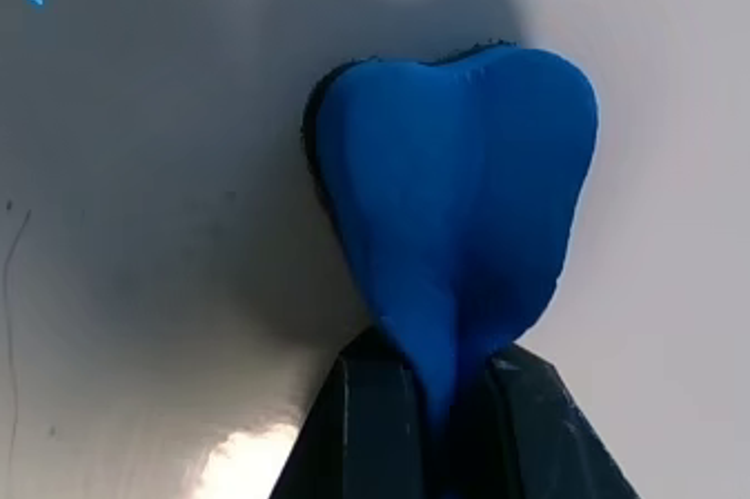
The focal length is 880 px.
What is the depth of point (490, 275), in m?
0.115
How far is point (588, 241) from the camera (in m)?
0.143
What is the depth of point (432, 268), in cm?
11.3
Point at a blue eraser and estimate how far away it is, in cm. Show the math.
Pixel: (459, 197)
Endpoints: (348, 266), (586, 172)
Size in pixels = sqrt((586 - 348)^2 + (266 - 172)^2) = 256 px
Actual size ≈ 3.3 cm
Distance = focal length * actual size / size in pixels = 880 * 3.3 / 256 = 11.3 cm
